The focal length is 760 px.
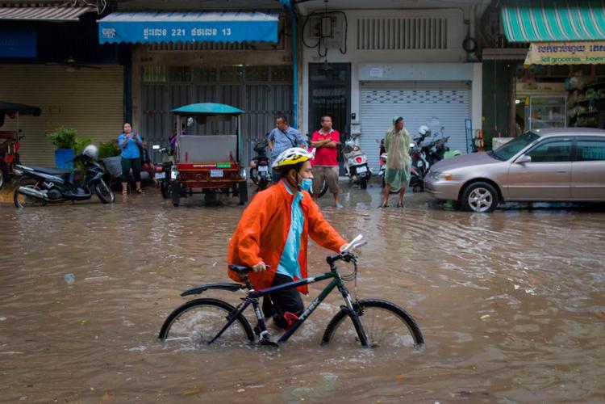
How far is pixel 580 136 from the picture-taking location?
1273cm

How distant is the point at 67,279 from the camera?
7605 millimetres

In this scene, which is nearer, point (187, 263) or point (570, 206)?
point (187, 263)

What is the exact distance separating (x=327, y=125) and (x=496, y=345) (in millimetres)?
8161

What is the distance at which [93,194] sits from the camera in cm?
1595

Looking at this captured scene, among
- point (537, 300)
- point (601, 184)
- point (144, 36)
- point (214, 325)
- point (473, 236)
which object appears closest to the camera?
point (214, 325)

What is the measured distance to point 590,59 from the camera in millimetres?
15297

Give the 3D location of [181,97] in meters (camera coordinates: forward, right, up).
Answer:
(18.95, -3.02, 2.62)

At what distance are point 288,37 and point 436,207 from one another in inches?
269

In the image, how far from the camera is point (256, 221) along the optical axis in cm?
505

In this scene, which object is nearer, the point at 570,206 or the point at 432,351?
the point at 432,351

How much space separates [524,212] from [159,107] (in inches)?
388

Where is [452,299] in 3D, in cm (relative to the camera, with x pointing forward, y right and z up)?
(682, 136, -88)

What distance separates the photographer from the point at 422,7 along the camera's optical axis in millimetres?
18172

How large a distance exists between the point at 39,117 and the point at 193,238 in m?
11.2

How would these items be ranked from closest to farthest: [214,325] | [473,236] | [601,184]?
[214,325] → [473,236] → [601,184]

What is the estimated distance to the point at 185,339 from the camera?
5348mm

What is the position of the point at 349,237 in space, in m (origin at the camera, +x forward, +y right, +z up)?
(10.21, 0.64, -0.47)

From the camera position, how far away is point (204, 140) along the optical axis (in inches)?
575

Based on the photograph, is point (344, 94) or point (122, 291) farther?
point (344, 94)

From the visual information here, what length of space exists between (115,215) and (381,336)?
27.1 ft

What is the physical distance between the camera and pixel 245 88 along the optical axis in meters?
18.8

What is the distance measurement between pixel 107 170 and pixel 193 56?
4.22 m
